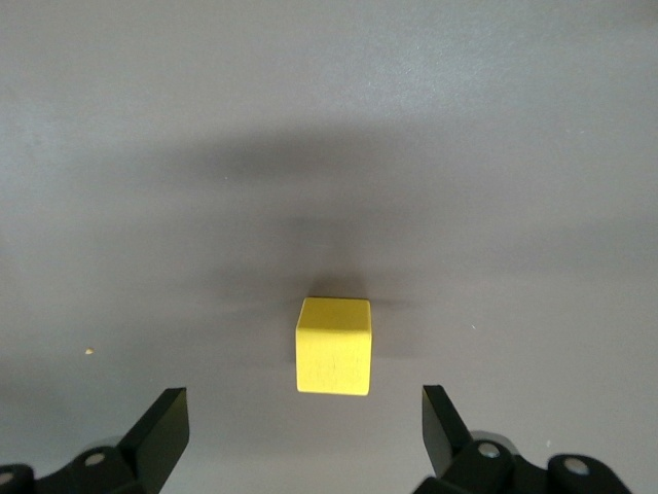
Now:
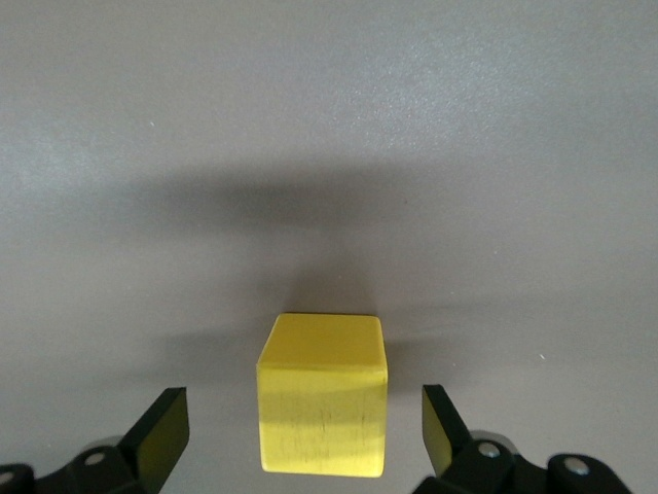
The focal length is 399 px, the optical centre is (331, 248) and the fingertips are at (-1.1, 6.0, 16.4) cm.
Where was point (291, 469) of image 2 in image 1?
[314, 390]
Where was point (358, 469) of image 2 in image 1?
[354, 390]
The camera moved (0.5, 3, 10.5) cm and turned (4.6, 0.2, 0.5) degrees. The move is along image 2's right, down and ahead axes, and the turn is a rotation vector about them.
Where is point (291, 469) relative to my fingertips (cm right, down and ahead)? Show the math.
Same point in image 1: (314, 390)
Lens distortion: small
Without the rotation = (314, 390) rotated by (-4.6, -0.2, -0.5) degrees = (313, 427)
Disparity in y = 427 - 469 = -42 px
Pixels from centre = 427 - 248 = 179 px
Depth = (focal length * move down - pixels from centre * move ahead) / disparity = (399 * 3 - 179 * 10.5) / (-42) = (1197 - 1879.5) / (-42) = -682.5 / (-42) = 16.2 cm
Right of the camera = (x - centre x) * depth / focal length = (291 - 331) * 16.2 / 399 = -1.6 cm
Down from the camera = (y - centre y) * depth / focal length = (469 - 248) * 16.2 / 399 = 9.0 cm
Offset = (right, down, depth) - fingertips = (-1.6, 9.0, 16.2) - (-1.1, 6.0, 16.4) = (-0.5, 3.0, -0.2) cm
Between the fingers? no
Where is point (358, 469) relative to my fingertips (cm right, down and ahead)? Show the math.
Same point in image 1: (354, 390)
Lens distortion: small
Without the rotation = (354, 390) rotated by (-4.6, -0.2, -0.5) degrees = (355, 427)
Disparity in y = 427 - 469 = -42 px
Pixels from centre = 427 - 248 = 179 px
Depth = (focal length * move down - pixels from centre * move ahead) / disparity = (399 * 3 - 179 * 10.5) / (-42) = (1197 - 1879.5) / (-42) = -682.5 / (-42) = 16.2 cm
Right of the camera = (x - centre x) * depth / focal length = (358 - 331) * 16.2 / 399 = 1.1 cm
Down from the camera = (y - centre y) * depth / focal length = (469 - 248) * 16.2 / 399 = 9.0 cm
Offset = (right, down, depth) - fingertips = (1.1, 9.0, 16.2) - (-1.1, 6.0, 16.4) = (2.2, 3.0, -0.2) cm
Between the fingers? no
